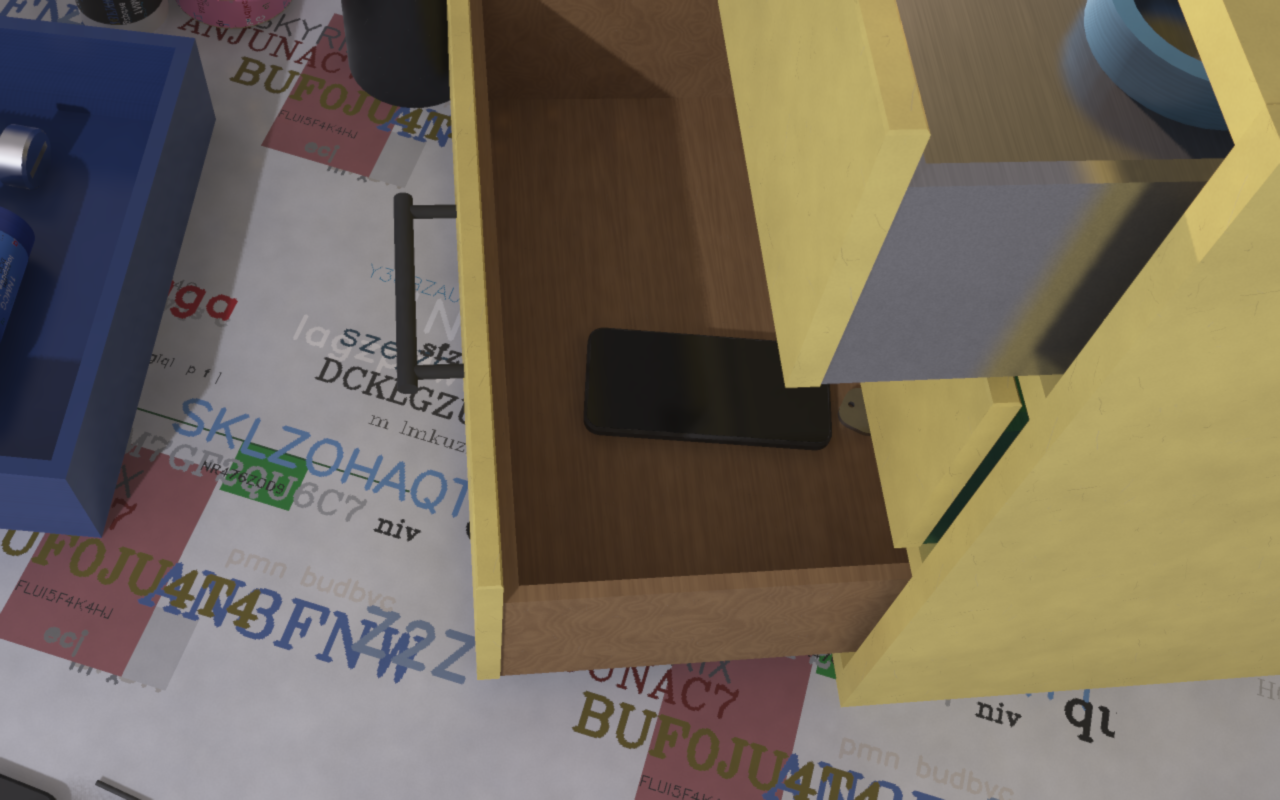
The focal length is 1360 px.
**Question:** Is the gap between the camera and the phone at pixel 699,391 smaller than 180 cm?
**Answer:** Yes.

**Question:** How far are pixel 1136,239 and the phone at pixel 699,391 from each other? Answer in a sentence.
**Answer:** My estimate is 41.2 cm.

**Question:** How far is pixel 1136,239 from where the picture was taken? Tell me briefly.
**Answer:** Maybe 40.6 cm.

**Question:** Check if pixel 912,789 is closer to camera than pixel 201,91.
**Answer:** Yes.

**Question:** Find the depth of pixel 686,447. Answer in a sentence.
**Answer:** I'd say 79.1 cm.

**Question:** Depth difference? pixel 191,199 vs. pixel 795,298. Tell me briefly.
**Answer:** Roughly 41.3 cm farther from the camera.

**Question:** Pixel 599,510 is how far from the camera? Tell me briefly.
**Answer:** 76.6 cm, roughly.

